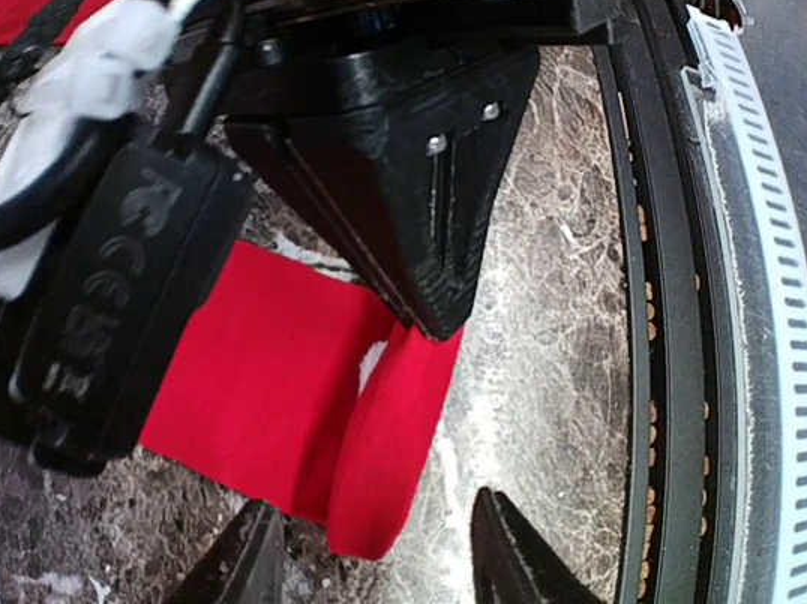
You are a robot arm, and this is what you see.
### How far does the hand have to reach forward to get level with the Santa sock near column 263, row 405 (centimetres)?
5.9

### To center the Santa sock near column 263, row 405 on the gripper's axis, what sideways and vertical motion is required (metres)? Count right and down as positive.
(-0.034, 0.024)

